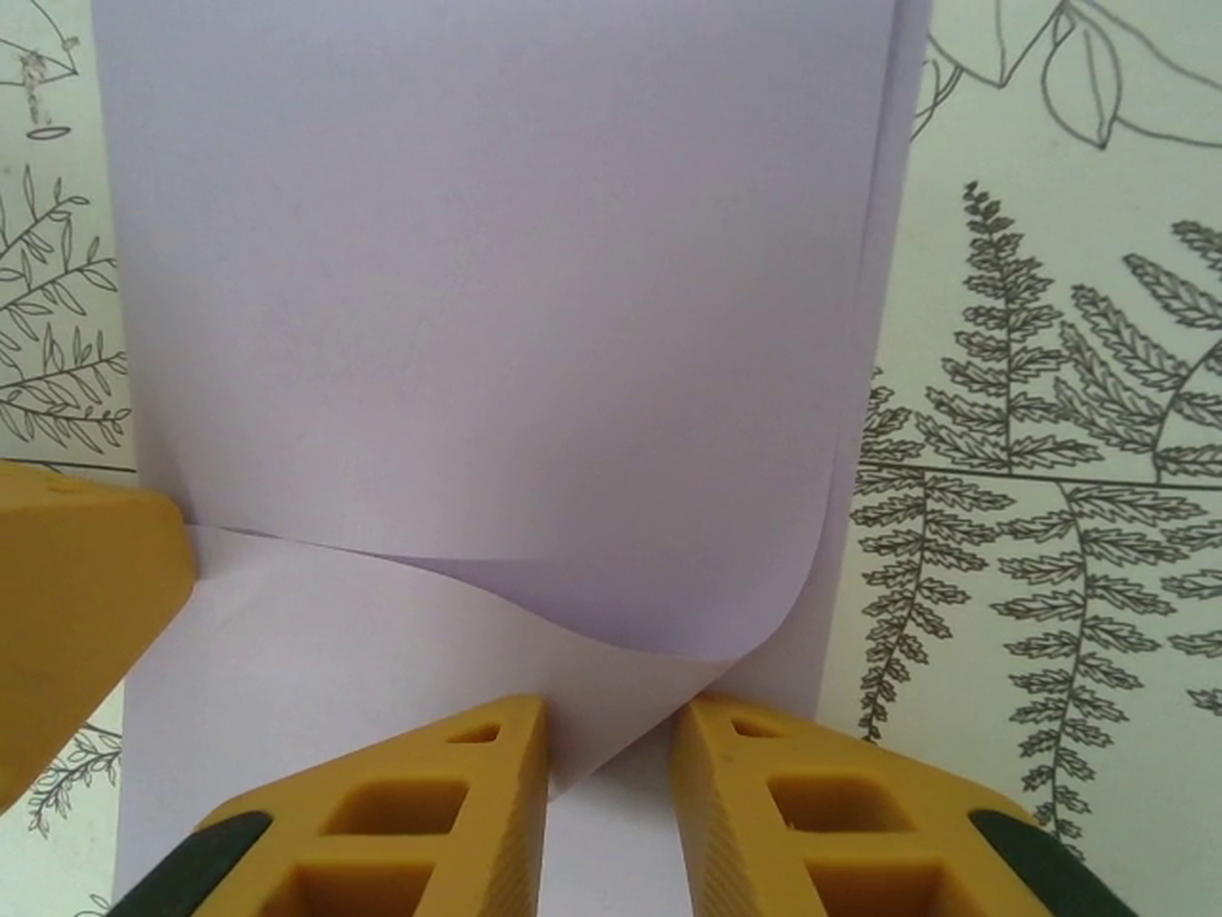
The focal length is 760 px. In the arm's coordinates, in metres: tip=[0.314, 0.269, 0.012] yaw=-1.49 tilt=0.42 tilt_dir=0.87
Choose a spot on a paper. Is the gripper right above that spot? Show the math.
Paper: at (489, 281)
Going straight down, the gripper lands at: (617, 731)
Error right in the picture ~ -0.016 m
Error up in the picture ~ 0.054 m
Picture right, in the arm's axes = (cos(yaw), sin(yaw)) = (cos(-1.49), sin(-1.49)) = (0.081, -0.997)
Picture up, in the arm's axes = (-sin(yaw), cos(yaw)) = (0.997, 0.081)
Move = error right * picture right + error up * picture up = -0.016 * (0.081, -0.997) + 0.054 * (0.997, 0.081) = (0.053, 0.020) m
Target = tip + move = (0.314, 0.269) + (0.053, 0.020) = (0.367, 0.289) m
Length of the move = sqrt(0.053**2 + 0.020**2) = 0.057 m
Lined up (within 0.02 m)? 0.057 >= 0.02, so no
